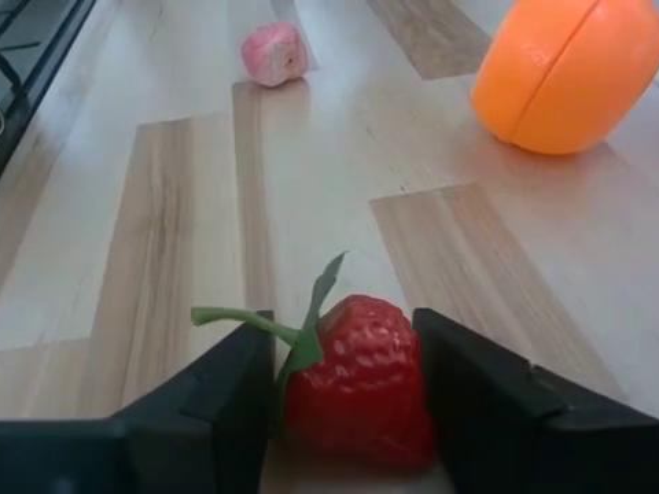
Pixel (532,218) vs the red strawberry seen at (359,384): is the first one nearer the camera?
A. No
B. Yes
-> A.
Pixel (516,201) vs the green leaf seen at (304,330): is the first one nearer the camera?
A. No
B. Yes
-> A.
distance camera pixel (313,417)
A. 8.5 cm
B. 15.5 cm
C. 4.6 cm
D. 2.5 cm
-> A.
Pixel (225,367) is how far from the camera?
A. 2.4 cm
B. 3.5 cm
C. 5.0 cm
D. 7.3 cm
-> D.
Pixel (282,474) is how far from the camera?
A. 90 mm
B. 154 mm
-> A.
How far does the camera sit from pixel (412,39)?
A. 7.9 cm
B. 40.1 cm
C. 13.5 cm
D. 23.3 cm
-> D.
